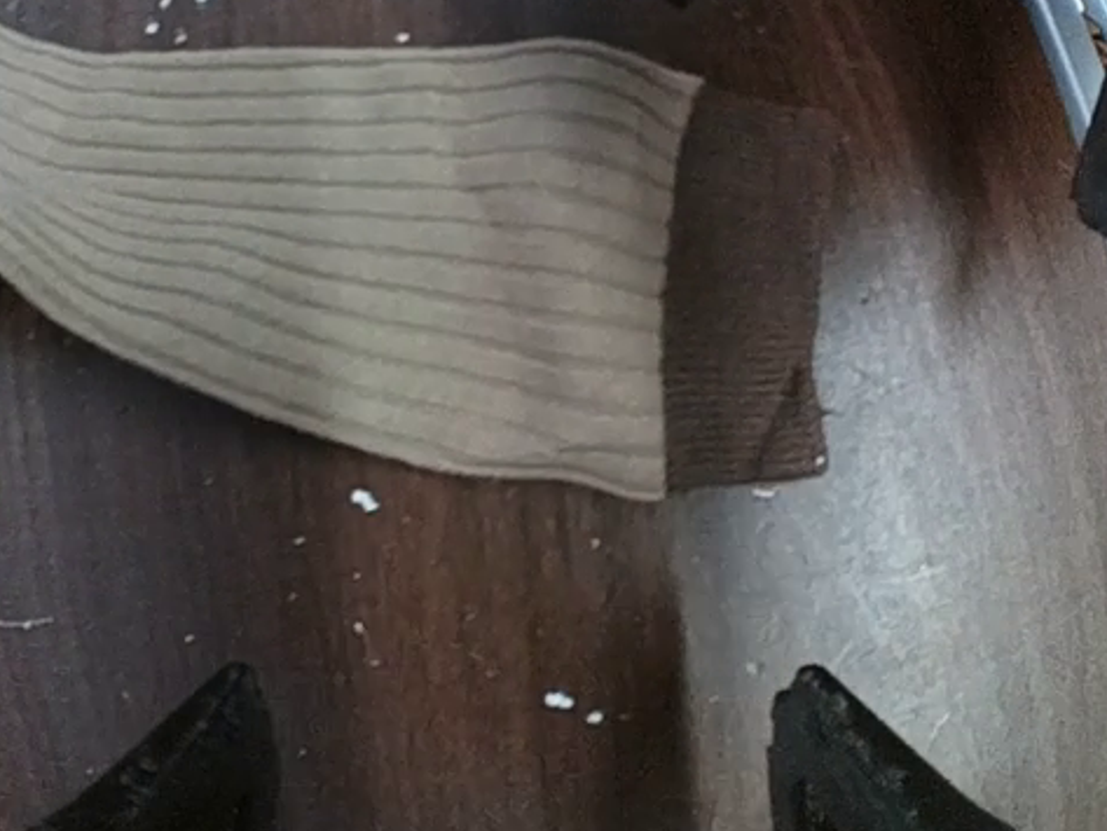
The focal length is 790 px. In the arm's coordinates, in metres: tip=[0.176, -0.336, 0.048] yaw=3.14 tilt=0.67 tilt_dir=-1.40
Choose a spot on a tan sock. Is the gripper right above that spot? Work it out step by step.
Tan sock: pixel (284, 261)
Going straight down, the gripper lands at: (551, 658)
Error right in the picture ≈ -0.051 m
Error up in the picture ≈ 0.073 m
Picture right, in the arm's axes = (cos(yaw), sin(yaw)) = (cos(3.14), sin(3.14)) = (-1.000, 0.002)
Picture up, in the arm's axes = (-sin(yaw), cos(yaw)) = (-0.002, -1.000)
Move = error right × picture right + error up × picture up = -0.051 × (-1.000, 0.002) + 0.073 × (-0.002, -1.000) = (0.051, -0.073) m
New position = tip + move = (0.176, -0.336) + (0.051, -0.073) = (0.227, -0.409) m
Distance to move = √(0.051² + (-0.073)²) = 0.089 m
Lined up (within 0.02 m)? 0.089 ≥ 0.02, so no
